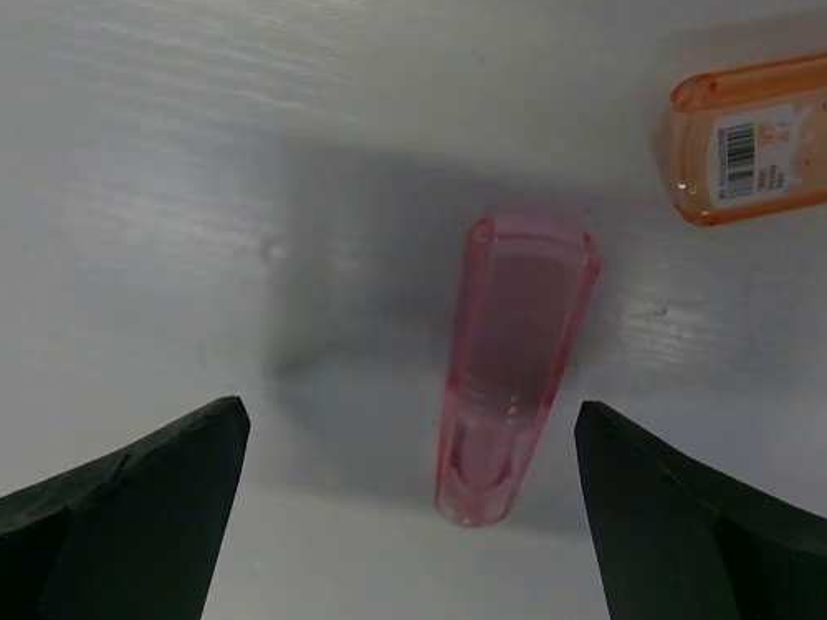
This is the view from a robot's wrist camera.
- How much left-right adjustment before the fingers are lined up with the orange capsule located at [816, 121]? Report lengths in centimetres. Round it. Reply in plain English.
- Measured sideways from the fingers, the position of the orange capsule located at [816, 121] is 7cm right.
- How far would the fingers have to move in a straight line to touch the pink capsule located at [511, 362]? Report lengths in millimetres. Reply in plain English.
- From the end effector fingertips to the pink capsule located at [511, 362] it is 27mm.
